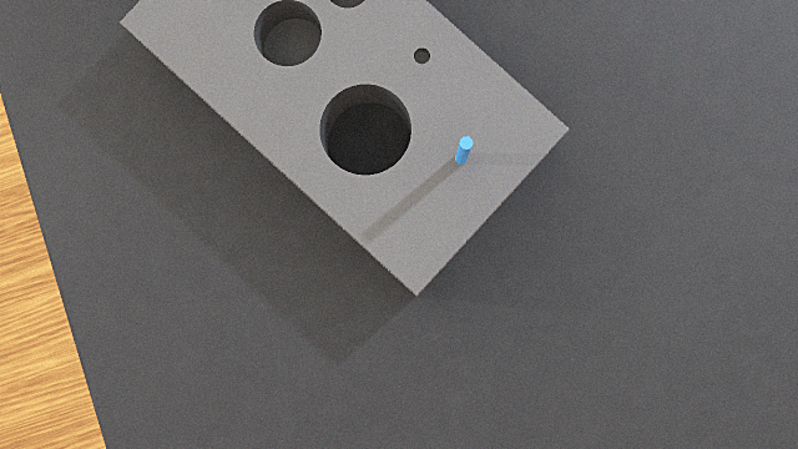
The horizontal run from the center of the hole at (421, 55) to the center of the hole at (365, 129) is 3.9 cm.
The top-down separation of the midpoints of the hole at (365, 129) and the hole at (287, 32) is 5.2 cm.
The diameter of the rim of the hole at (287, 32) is 2.8 cm.
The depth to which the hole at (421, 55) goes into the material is 0.6 cm.
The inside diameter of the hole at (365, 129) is 3.8 cm.
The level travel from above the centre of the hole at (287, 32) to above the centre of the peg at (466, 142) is 8.9 cm.
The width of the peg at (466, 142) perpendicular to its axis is 0.5 cm.
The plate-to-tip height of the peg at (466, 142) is 4.2 cm.
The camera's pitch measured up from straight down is 4 deg.
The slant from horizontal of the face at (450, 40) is 0 deg.
